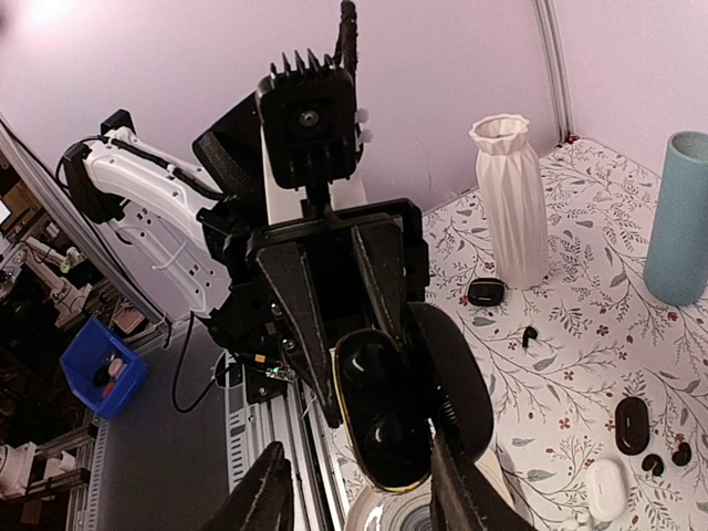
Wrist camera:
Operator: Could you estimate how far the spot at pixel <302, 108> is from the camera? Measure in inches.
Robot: 5.1 in
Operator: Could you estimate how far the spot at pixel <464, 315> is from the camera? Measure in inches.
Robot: 20.6 in
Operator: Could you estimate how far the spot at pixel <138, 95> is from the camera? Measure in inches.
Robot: 20.6 in
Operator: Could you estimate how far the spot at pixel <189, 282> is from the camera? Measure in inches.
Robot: 18.6 in
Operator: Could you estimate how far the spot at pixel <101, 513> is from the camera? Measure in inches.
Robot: 18.7 in
